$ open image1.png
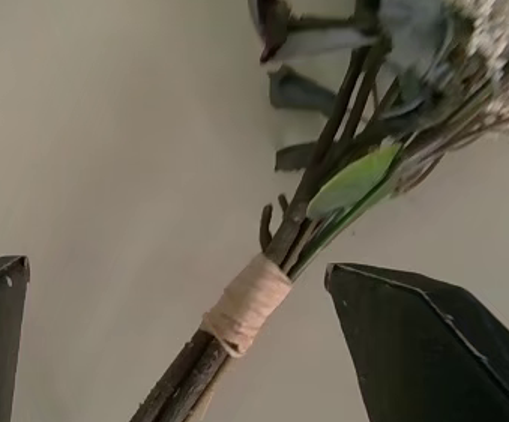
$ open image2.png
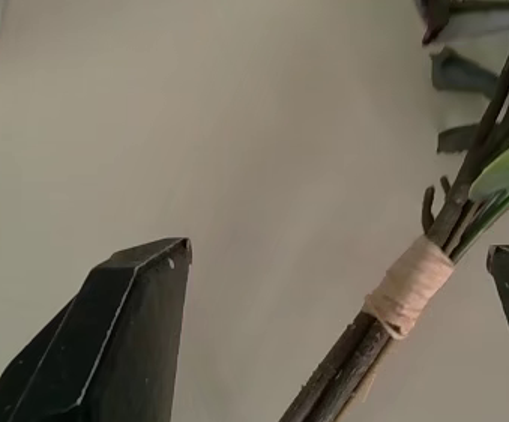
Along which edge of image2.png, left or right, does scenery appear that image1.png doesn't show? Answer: Left.
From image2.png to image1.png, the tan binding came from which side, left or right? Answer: Right.
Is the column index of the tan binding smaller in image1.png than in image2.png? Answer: Yes.
